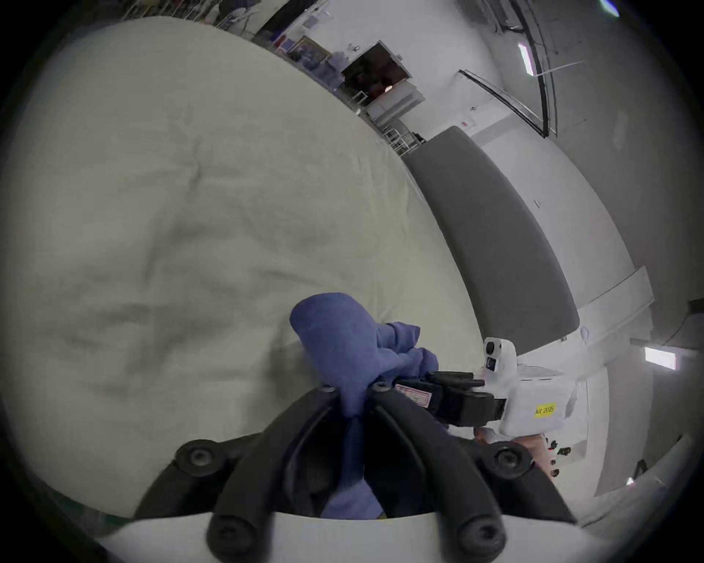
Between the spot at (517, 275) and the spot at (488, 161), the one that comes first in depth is the spot at (517, 275).
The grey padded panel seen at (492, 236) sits 0.891 m from the camera.
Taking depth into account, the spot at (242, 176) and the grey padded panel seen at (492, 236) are 1.090 m apart.
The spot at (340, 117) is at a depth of 0.683 m.
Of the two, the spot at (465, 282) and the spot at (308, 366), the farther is the spot at (465, 282).
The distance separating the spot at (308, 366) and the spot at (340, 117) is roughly 0.906 m.
